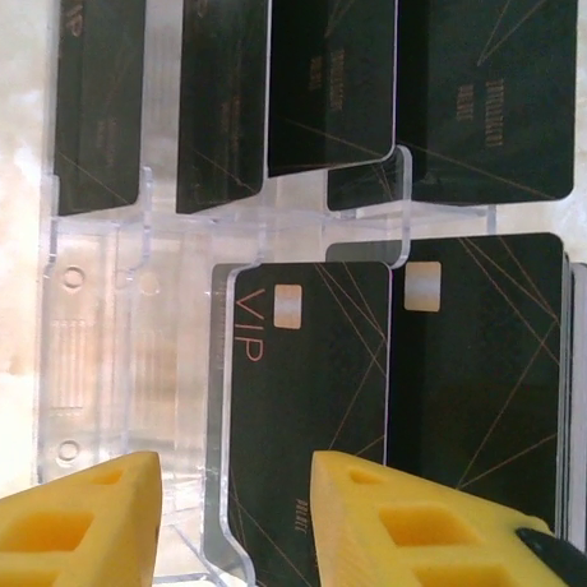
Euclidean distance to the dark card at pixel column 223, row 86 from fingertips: 4 inches.
